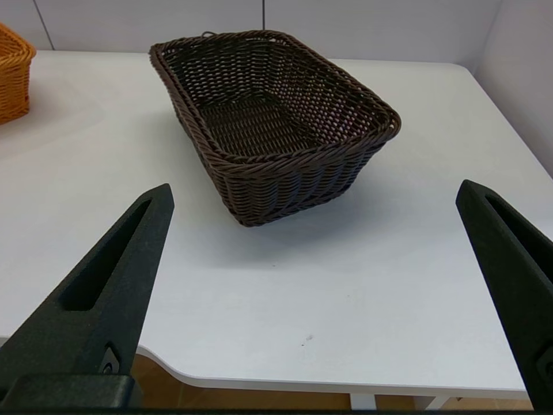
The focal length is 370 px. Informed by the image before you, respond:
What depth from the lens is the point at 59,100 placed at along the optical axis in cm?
60.6

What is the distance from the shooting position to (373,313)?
320 mm

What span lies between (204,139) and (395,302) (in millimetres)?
226

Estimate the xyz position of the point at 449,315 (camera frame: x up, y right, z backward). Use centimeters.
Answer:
(-9.4, 15.0, -31.9)

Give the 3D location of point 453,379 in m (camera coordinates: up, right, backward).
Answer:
(-0.130, 0.134, -0.278)

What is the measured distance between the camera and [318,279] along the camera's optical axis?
34.7 centimetres

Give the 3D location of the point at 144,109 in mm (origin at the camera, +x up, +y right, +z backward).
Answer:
(155, -208, -590)

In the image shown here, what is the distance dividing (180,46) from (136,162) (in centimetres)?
16.4

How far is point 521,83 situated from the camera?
0.585 m

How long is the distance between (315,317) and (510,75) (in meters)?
0.562

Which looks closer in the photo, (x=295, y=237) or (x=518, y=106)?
(x=295, y=237)

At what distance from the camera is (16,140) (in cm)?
51.8

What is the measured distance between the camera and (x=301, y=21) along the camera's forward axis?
70.0cm

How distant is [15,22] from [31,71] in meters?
0.124

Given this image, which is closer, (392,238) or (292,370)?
(292,370)

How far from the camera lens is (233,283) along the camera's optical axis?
34.2 cm

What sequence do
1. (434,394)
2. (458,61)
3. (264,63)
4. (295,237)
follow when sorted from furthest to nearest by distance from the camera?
(458,61), (264,63), (295,237), (434,394)

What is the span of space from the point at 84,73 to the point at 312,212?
54.2 cm

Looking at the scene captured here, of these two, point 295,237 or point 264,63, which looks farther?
point 264,63

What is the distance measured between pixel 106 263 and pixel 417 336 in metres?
0.281

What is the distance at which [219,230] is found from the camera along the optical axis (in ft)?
1.291

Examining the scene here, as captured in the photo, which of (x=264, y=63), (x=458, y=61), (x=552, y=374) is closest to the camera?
(x=552, y=374)

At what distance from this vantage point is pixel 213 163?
321 mm
